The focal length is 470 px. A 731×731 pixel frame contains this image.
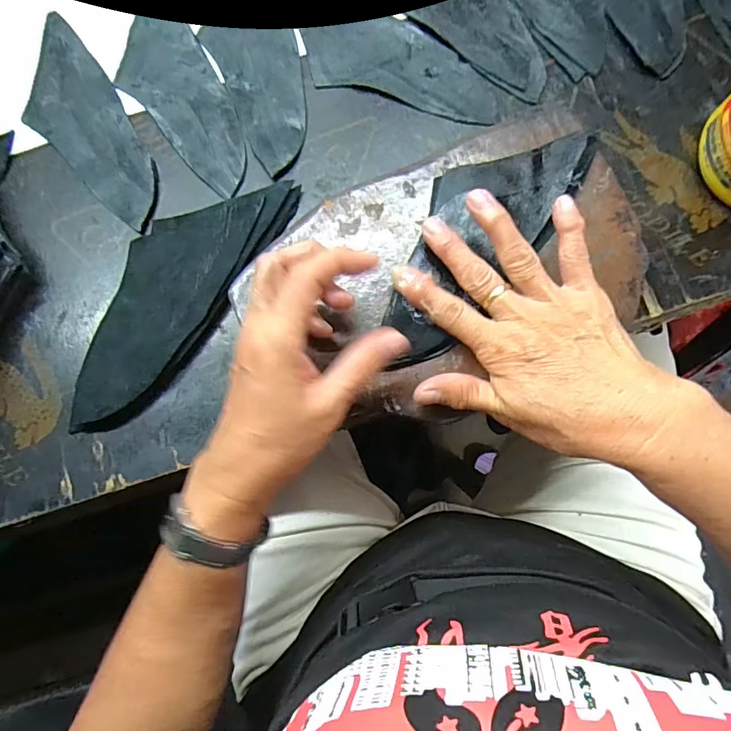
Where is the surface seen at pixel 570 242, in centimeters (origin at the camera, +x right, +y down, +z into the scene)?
(11.8, -7.1, 27.7)

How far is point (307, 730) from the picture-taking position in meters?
0.194

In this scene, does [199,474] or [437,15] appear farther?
[437,15]

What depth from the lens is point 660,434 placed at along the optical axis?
0.759 ft

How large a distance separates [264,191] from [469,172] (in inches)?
5.64

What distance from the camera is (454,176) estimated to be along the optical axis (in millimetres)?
323

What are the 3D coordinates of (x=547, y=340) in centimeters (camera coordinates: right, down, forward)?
(10.1, -1.3, 26.2)

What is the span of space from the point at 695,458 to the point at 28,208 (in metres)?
0.454

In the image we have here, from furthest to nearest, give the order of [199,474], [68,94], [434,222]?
[68,94], [434,222], [199,474]

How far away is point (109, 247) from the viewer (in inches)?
13.48

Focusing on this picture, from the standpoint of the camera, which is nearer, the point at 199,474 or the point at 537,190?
the point at 199,474

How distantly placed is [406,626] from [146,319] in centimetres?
25.6

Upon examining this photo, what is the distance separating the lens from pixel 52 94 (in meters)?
0.364

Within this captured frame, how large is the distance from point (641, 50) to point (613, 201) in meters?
0.134

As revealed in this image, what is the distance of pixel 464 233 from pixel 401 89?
0.137 m

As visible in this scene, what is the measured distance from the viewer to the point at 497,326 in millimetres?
278

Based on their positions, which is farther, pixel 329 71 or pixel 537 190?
pixel 329 71

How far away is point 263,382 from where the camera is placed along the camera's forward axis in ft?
0.790

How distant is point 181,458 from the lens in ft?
1.030

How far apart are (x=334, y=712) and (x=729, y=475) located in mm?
215

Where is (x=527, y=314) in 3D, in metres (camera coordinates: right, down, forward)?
(0.093, -0.028, 0.272)

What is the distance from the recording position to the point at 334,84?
14.55 inches

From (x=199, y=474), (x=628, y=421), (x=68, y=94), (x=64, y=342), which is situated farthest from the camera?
(x=68, y=94)
